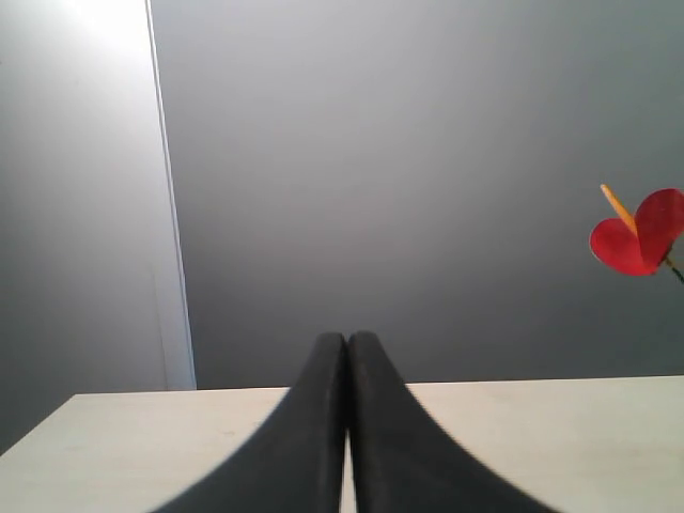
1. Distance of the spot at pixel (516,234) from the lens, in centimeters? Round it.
70 cm
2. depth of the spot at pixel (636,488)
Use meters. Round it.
0.38 m
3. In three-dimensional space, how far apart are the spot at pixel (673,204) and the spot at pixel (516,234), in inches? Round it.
16 in
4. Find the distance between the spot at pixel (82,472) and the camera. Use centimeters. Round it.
44 cm
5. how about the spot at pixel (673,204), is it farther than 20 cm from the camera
Yep
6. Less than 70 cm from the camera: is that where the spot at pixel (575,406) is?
Yep
